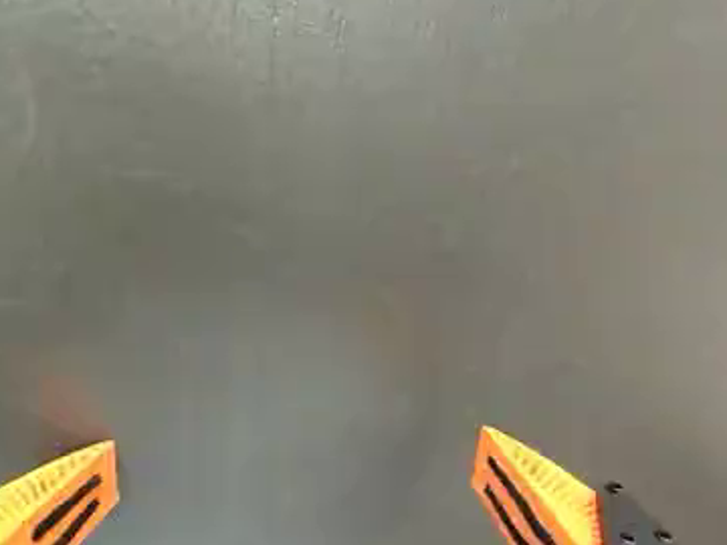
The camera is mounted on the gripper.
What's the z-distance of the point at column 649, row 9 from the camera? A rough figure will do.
About 0.18 metres from the camera.
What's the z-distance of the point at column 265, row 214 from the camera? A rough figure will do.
About 0.15 metres from the camera.
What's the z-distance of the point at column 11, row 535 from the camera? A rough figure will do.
About 0.10 metres from the camera.
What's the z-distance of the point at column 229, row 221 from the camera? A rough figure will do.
About 0.15 metres from the camera.
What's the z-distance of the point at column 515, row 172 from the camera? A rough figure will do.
About 0.18 metres from the camera.
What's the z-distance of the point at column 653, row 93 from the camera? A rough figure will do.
About 0.19 metres from the camera.
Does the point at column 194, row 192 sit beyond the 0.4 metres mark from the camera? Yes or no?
no
